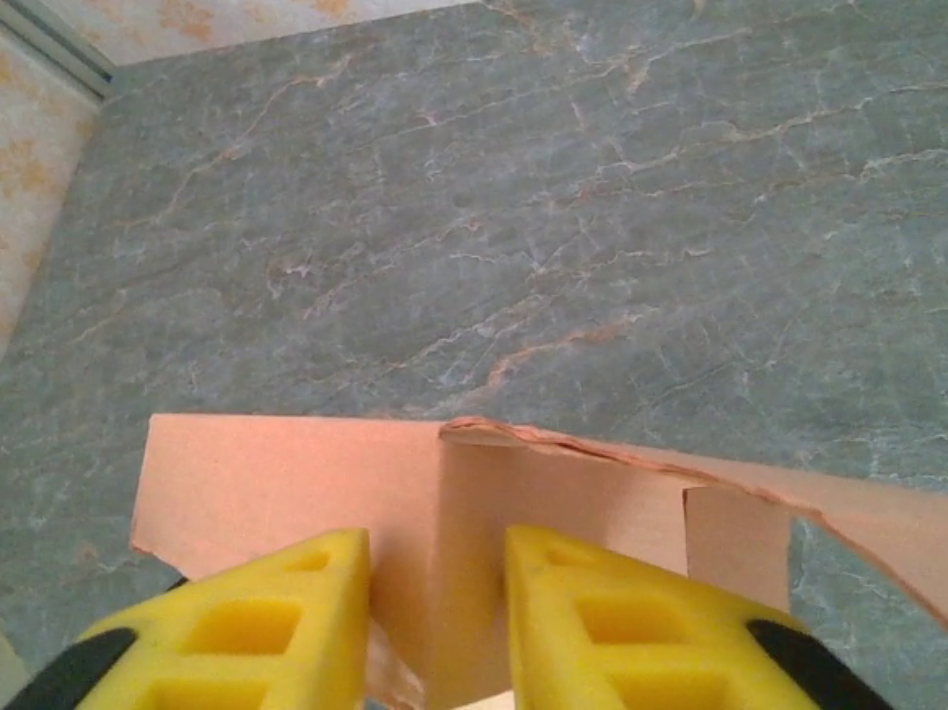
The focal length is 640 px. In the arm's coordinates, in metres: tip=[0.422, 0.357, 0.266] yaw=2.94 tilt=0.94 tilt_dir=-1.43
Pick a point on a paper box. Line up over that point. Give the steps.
Paper box: at (237, 489)
Going straight down, the gripper lands at: (435, 553)
Gap right in the image ≈ -0.055 m
Gap up in the image ≈ 0.014 m
Image right, in the arm's axes = (cos(yaw), sin(yaw)) = (cos(2.94), sin(2.94)) = (-0.980, 0.200)
Image up, in the arm's axes = (-sin(yaw), cos(yaw)) = (-0.200, -0.980)
Move = gap right × image right + gap up × image up = -0.055 × (-0.980, 0.200) + 0.014 × (-0.200, -0.980) = (0.051, -0.025) m
New position = tip + move = (0.422, 0.357) + (0.051, -0.025) = (0.473, 0.332) m
Length of the move = √(0.051² + (-0.025)²) = 0.057 m
Already lined up (within 0.02 m)? 0.057 ≥ 0.02, so no
